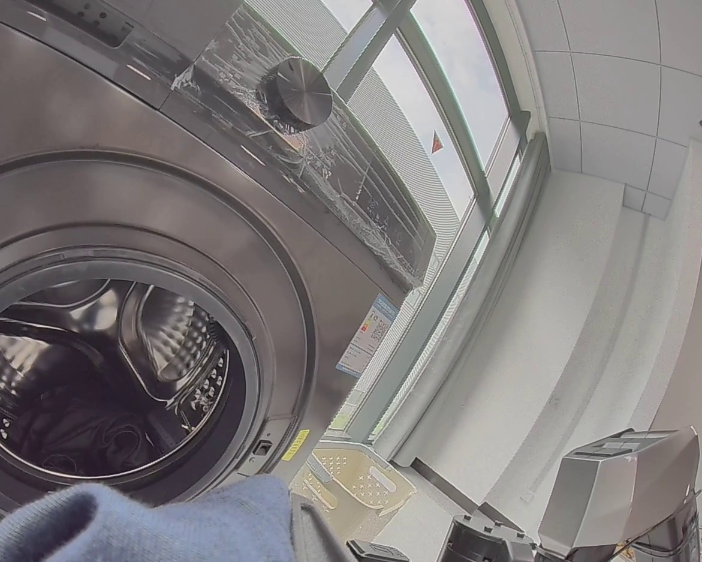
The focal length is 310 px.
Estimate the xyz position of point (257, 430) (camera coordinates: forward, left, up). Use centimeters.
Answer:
(33.1, 10.7, -17.8)

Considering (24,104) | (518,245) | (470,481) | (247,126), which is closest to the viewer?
(24,104)

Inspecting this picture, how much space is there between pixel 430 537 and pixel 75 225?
180.2 cm

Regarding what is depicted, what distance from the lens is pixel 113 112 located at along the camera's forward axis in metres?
0.154

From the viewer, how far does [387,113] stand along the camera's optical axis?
132.2 cm

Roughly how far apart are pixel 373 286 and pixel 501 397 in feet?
7.059

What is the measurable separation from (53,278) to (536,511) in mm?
2949

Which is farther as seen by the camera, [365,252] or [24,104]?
[365,252]

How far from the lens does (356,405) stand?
205.5 cm

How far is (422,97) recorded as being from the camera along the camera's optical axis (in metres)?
1.494

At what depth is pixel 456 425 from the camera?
2117 millimetres

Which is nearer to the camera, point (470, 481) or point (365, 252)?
point (365, 252)

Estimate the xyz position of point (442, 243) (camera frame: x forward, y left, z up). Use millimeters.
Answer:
(2147, -620, 260)

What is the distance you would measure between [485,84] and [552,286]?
1.457 m

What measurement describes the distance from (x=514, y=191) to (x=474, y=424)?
1755mm

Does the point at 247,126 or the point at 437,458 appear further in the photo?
the point at 437,458

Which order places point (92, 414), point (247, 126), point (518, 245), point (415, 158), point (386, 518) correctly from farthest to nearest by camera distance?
point (518, 245)
point (415, 158)
point (386, 518)
point (92, 414)
point (247, 126)

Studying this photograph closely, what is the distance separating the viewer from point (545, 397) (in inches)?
77.64

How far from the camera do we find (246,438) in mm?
316

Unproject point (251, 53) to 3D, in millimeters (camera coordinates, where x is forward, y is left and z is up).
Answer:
(207, 65, 177)

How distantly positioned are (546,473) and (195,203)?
2816 millimetres

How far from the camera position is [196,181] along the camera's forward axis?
0.211 m

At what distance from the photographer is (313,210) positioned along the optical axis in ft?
0.944
